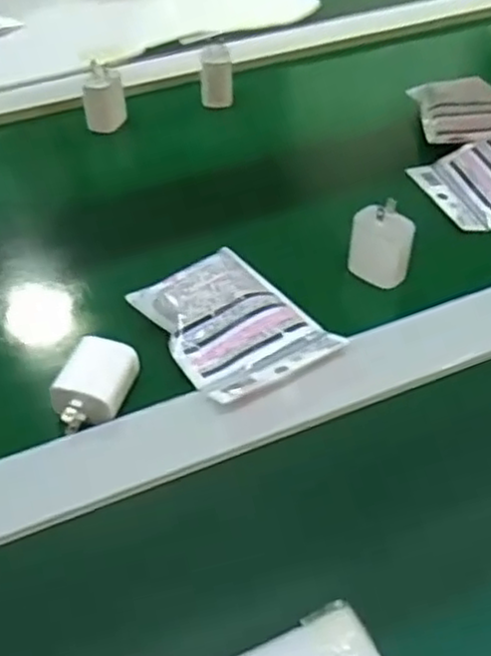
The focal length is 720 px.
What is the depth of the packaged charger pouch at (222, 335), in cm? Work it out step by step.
Endpoints: (125, 298), (347, 343)
Real span ≈ 15.4 cm
Apparent span = sqrt((347 - 125)^2 + (343 - 298)^2) = 227 px
Distance from the camera = focal length * real span / apparent span = 720 * 15.4 / 227 = 48.8 cm
